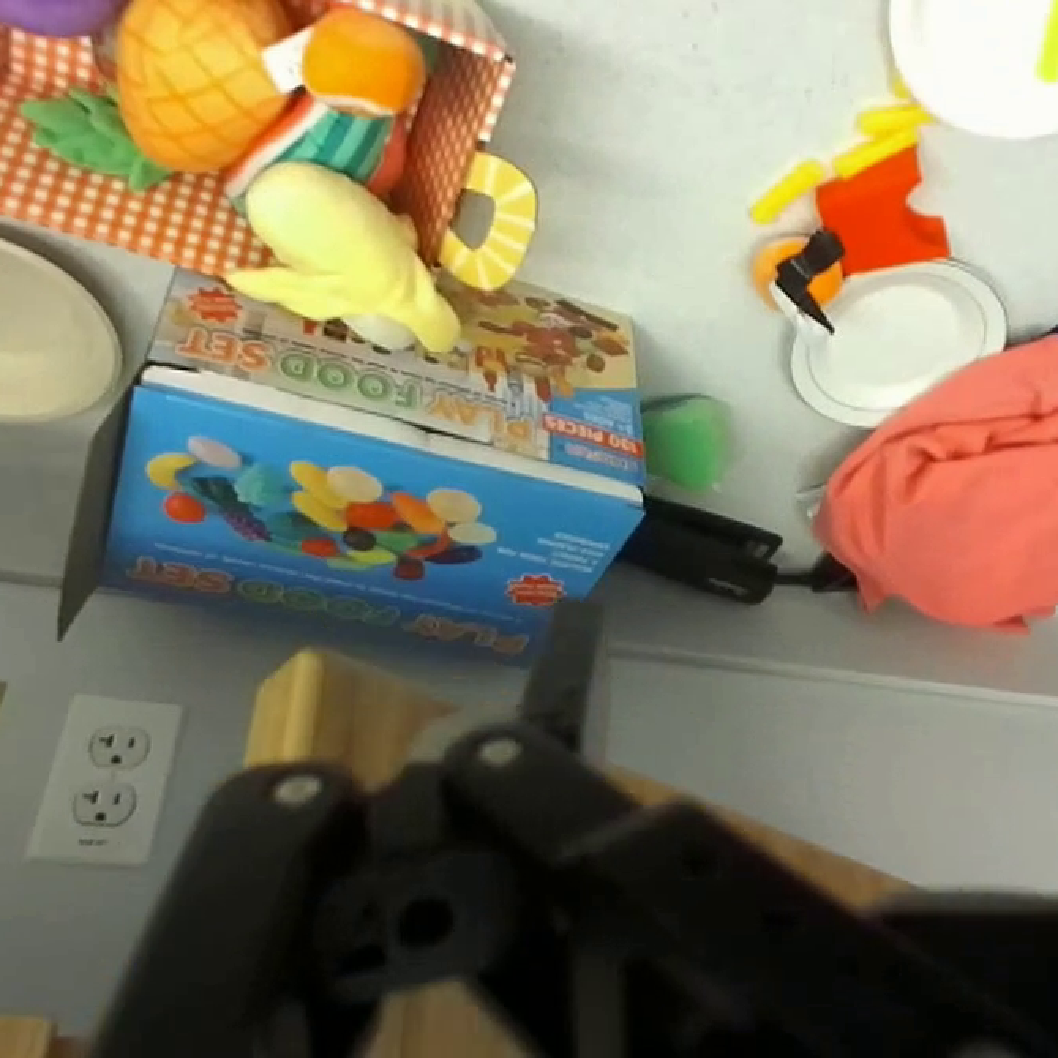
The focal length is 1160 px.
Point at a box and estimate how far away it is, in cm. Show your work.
Location: (283, 495)
Opposite edges: (92, 447), (640, 484)
Apparent size = √((640 - 92)² + (484 - 447)²) = 549 px
True size ≈ 29.0 cm
Distance = focal length · true size / apparent size = 1160 · 29.0 / 549 = 61.3 cm
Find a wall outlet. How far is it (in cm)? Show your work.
Location: (116, 747)
Opposite edges: (86, 862), (127, 702)
Apparent size = √((127 - 86)² + (862 - 702)²) = 165 px
True size ≈ 10.5 cm
Distance = focal length · true size / apparent size = 1160 · 10.5 / 165 = 73.8 cm
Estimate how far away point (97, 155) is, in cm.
59.2
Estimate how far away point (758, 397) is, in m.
0.853
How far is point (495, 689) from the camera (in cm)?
86.2
